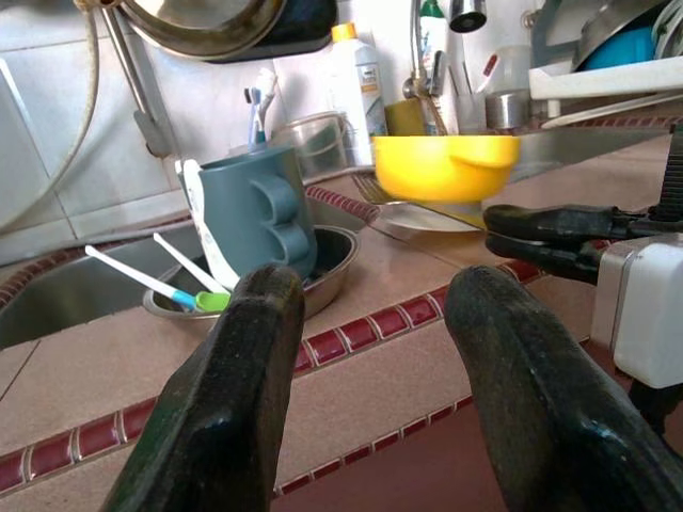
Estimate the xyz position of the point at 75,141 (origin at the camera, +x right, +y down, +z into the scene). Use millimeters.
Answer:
(-398, -165, 636)

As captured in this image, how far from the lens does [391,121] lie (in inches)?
31.34

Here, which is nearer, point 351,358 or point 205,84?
point 351,358

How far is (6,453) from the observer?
0.661 feet

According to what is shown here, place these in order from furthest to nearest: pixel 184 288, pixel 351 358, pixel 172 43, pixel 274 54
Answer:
pixel 274 54 → pixel 172 43 → pixel 184 288 → pixel 351 358

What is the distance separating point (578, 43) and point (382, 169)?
74.5 cm

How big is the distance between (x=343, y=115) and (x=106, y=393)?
1.903 feet

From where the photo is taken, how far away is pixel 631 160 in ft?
1.438

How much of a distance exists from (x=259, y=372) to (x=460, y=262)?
0.246 meters

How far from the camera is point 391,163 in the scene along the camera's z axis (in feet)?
0.942

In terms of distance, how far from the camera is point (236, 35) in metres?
0.642

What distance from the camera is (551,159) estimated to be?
31.23 inches

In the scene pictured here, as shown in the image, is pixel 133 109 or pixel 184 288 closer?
pixel 184 288

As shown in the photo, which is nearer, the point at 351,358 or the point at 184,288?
the point at 351,358

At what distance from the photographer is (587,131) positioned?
73.0cm

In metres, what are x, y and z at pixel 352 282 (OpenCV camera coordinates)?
(0.006, 0.021, 0.298)

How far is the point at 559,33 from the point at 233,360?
0.997 metres

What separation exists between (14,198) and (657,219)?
0.765 meters

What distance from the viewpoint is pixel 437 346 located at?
0.838 ft

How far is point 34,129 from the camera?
24.31 inches

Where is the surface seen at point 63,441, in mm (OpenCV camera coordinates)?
(-133, 90, 202)

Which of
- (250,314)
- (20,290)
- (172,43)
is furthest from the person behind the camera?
(172,43)

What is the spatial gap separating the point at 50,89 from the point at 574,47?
93.3cm
